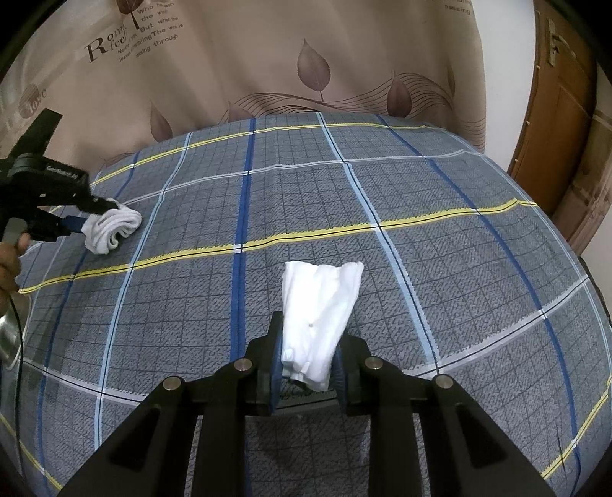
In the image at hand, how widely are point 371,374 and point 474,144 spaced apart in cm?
42.9

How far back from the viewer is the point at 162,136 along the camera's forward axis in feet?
1.02

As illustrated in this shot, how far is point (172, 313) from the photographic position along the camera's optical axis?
0.439 feet

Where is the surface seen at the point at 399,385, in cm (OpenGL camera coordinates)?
(3.1, -4.2, -6.5)

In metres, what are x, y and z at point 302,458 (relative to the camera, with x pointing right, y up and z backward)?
(-0.001, -0.090, -0.079)

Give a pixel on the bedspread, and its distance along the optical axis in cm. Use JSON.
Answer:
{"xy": [420, 237], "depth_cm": 16.0}

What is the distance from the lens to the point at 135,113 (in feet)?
0.86

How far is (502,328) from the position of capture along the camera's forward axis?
0.10m

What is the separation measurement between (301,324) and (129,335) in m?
0.12

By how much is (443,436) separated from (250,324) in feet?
0.36

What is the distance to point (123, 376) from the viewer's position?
0.341 feet

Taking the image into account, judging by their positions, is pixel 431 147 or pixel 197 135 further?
pixel 197 135

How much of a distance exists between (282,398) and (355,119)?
37.5 cm

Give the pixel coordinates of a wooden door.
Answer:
(558,91)

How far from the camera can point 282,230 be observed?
0.17m

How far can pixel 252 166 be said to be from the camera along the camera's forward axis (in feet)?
0.80

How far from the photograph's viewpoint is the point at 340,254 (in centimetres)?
15.6

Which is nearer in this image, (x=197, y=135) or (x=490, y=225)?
(x=490, y=225)

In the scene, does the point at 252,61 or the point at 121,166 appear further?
the point at 121,166
